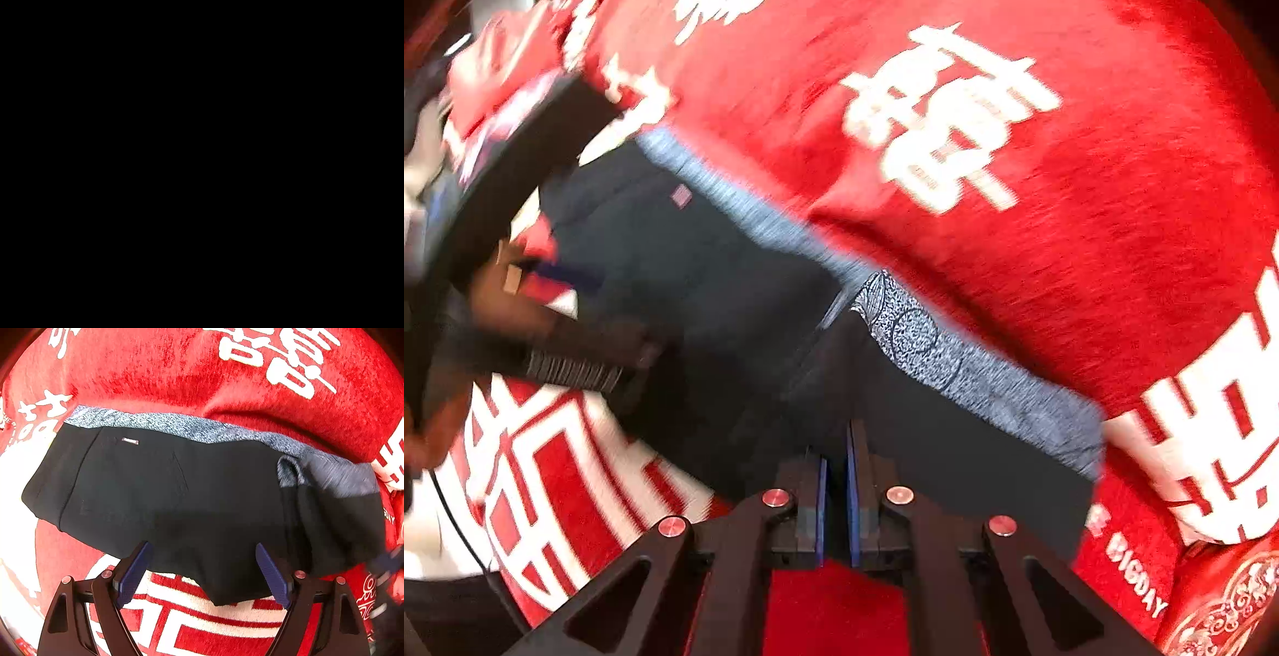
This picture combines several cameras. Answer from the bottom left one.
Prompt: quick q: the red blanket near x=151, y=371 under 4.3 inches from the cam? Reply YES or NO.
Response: NO

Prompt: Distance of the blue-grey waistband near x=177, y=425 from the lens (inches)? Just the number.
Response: 7.6

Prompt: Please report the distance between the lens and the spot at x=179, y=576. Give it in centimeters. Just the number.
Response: 13.8

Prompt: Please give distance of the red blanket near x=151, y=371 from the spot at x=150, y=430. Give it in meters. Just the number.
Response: 0.109

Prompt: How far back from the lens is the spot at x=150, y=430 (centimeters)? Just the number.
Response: 19.4

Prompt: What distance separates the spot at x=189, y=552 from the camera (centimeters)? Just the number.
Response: 14.6

